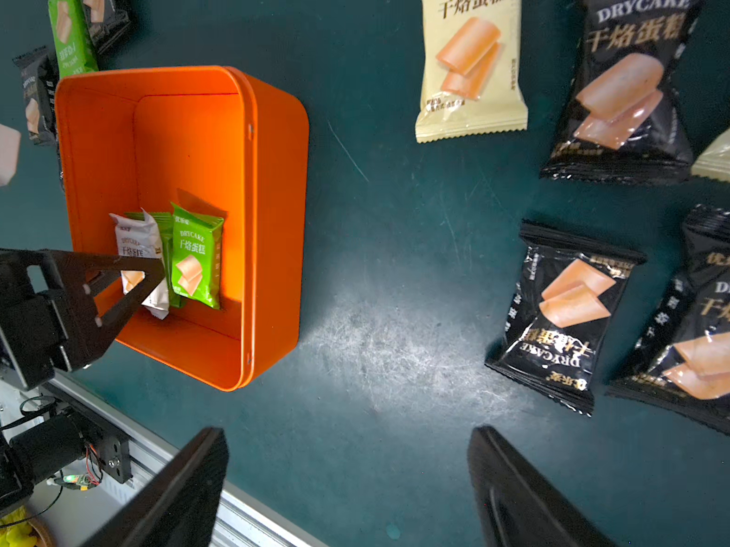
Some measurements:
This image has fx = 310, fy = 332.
Horizontal side of the white cookie packet near (x=136, y=240) where the fingertips appear: right
to line up with the gripper, the orange storage box near (x=193, y=143) should go in the frame to the right.
For the white cookie packet near (x=136, y=240) versus the orange storage box near (x=193, y=143) in the camera frame, the vertical direction is down.
